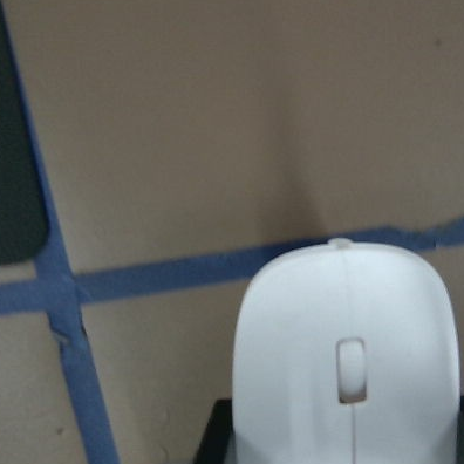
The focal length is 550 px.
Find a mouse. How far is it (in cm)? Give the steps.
Pixel: (346, 362)
Edges: (233, 371), (458, 382)
Span in the image = √((458 - 233)² + (382 - 371)²) = 225 px
Physical span ≈ 5.8 cm
Distance from the camera = focal length · physical span / span in the image = 550 · 5.8 / 225 = 14.2 cm
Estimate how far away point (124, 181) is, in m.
0.156
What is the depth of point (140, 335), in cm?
16.9
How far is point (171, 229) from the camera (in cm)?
16.1
